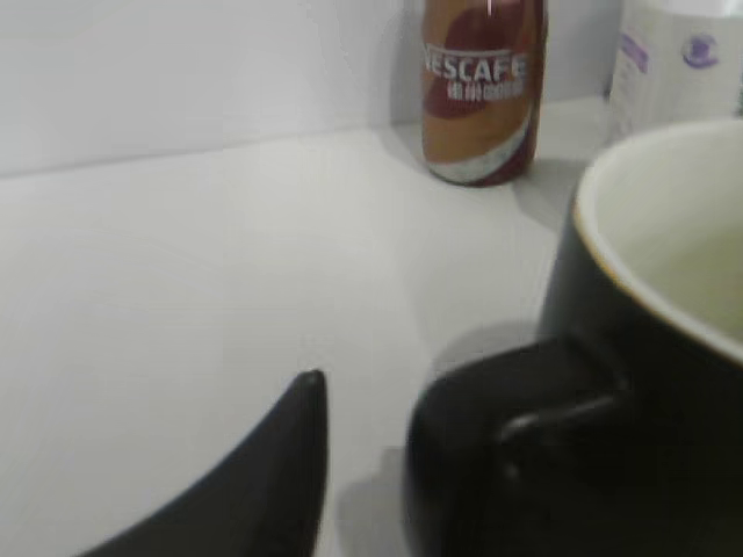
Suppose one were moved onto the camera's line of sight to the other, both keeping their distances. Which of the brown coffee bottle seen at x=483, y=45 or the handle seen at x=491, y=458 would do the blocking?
The handle

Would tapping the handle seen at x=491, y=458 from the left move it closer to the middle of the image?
No

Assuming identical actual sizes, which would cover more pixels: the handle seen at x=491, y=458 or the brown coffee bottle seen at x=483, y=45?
The handle

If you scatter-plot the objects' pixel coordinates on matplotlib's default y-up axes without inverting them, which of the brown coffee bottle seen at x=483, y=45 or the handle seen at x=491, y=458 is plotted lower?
The brown coffee bottle

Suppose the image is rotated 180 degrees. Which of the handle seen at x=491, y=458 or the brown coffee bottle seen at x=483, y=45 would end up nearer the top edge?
The handle

